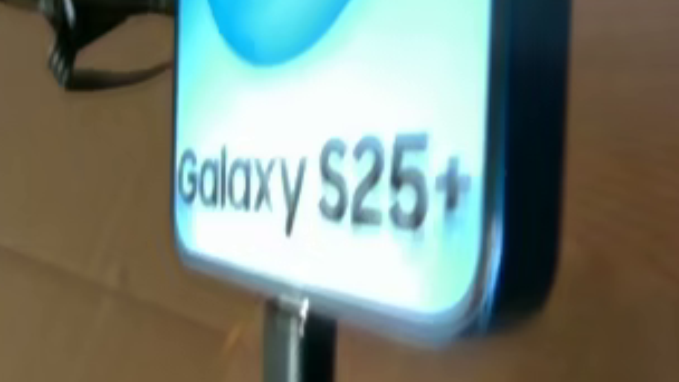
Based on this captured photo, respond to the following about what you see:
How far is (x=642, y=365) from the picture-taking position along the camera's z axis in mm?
426

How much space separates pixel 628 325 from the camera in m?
0.45

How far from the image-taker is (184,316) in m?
0.92

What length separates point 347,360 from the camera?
69.8 cm

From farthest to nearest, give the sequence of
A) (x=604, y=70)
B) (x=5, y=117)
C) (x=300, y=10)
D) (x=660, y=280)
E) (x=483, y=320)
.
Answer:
(x=5, y=117) → (x=604, y=70) → (x=660, y=280) → (x=300, y=10) → (x=483, y=320)

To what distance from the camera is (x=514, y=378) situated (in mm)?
503

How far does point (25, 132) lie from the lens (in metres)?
0.82

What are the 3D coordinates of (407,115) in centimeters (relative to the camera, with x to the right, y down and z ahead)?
(0.6, -0.7, 6.5)

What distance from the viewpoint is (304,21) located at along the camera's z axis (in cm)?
8.0

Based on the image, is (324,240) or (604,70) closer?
(324,240)

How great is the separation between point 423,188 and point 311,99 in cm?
2.1

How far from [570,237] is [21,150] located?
2.018ft

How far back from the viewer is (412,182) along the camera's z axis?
64 millimetres

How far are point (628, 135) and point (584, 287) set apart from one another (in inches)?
4.44

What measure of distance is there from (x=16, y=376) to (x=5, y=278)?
0.416 ft

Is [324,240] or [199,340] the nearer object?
[324,240]

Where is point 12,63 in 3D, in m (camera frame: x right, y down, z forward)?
(-0.372, -0.145, 0.799)

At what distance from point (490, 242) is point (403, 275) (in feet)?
0.04

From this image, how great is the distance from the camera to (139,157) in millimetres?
863

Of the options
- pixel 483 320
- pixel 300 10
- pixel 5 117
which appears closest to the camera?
pixel 483 320

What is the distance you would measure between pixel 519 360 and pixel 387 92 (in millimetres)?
472

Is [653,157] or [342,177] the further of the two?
[653,157]

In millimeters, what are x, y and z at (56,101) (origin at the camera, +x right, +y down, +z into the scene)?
(-329, -104, 822)
